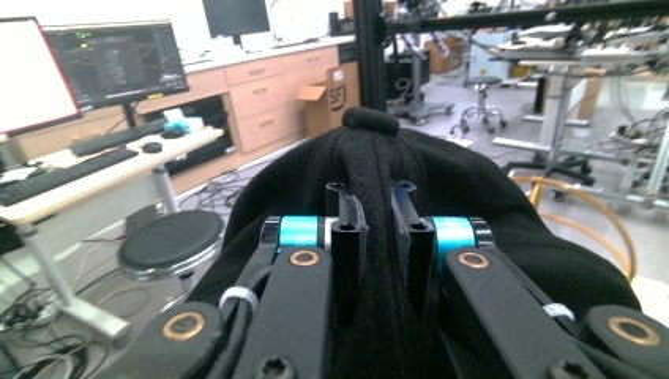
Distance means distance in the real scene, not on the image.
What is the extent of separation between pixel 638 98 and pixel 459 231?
166.66 inches

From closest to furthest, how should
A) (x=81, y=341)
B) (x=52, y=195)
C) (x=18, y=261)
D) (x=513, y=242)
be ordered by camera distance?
1. (x=513, y=242)
2. (x=52, y=195)
3. (x=81, y=341)
4. (x=18, y=261)

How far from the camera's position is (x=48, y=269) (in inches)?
52.87

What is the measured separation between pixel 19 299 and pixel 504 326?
81.89 inches

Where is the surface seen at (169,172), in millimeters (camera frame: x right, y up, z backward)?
(-1164, 117, -2407)

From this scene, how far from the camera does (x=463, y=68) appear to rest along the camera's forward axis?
5179 millimetres

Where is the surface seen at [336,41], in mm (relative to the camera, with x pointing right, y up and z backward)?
(21, 1441, -3336)

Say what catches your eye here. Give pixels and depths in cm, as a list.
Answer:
- cap [474, 182]: 16.1 cm

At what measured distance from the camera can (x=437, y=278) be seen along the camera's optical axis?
0.259 feet

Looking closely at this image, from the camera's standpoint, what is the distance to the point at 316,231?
8.5cm

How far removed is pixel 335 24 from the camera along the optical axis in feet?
11.960

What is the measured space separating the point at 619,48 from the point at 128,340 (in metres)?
2.409

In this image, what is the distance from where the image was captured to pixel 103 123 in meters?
1.966

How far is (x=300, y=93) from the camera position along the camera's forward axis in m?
3.032

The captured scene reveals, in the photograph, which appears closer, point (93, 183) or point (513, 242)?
point (513, 242)

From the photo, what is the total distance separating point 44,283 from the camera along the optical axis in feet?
5.256

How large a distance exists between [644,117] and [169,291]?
12.543 feet

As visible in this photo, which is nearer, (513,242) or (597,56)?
(513,242)
